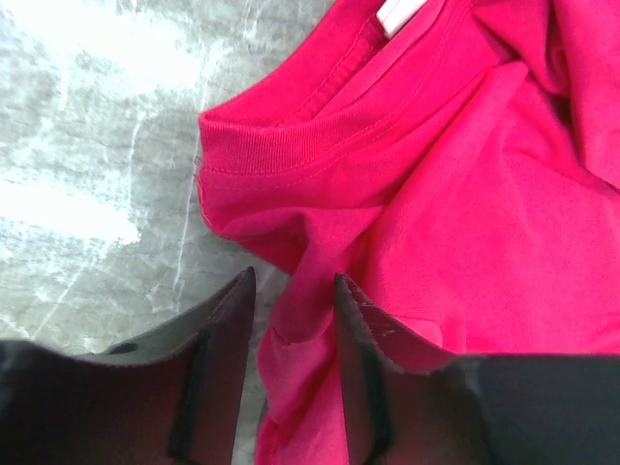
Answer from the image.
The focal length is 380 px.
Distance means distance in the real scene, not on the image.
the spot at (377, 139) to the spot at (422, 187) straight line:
2.9 cm
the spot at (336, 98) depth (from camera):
15.3 cm
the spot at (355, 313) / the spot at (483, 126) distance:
11.9 cm
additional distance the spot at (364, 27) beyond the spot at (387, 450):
9.2 cm
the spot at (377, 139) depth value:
16.6 cm
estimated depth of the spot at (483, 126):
17.0 cm
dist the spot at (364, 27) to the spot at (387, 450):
15.1 cm
